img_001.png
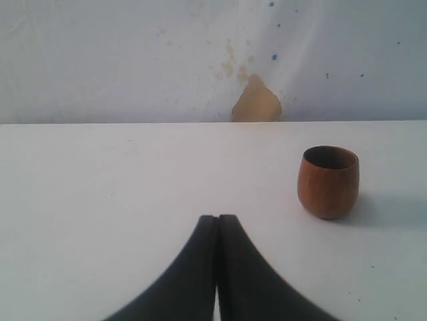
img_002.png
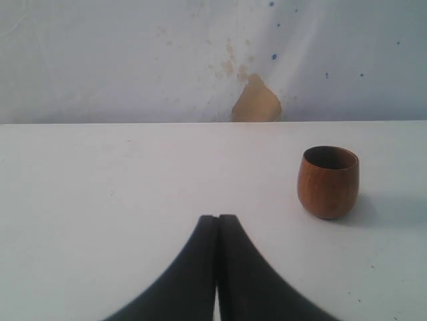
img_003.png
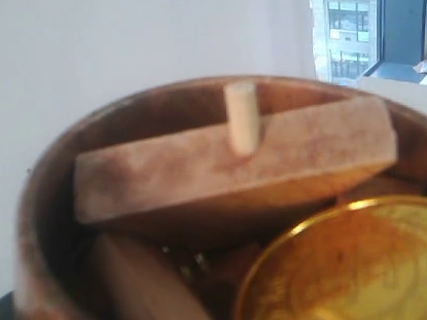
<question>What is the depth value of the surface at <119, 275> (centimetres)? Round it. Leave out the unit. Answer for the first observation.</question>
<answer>33</answer>
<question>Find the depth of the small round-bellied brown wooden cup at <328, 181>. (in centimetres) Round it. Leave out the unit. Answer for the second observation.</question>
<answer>37</answer>
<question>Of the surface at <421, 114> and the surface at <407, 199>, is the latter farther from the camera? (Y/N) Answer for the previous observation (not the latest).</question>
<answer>N</answer>
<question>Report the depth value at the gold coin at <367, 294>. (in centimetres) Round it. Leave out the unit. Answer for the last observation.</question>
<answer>8</answer>
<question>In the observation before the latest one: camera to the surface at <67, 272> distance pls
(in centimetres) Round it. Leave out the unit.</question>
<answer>34</answer>
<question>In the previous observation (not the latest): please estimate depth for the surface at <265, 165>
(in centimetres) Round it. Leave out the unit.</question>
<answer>53</answer>
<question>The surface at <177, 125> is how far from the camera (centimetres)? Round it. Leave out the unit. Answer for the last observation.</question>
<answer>11</answer>
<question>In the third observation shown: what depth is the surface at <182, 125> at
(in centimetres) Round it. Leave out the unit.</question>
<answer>11</answer>
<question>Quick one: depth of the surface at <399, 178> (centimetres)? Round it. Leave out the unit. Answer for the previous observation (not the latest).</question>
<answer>49</answer>
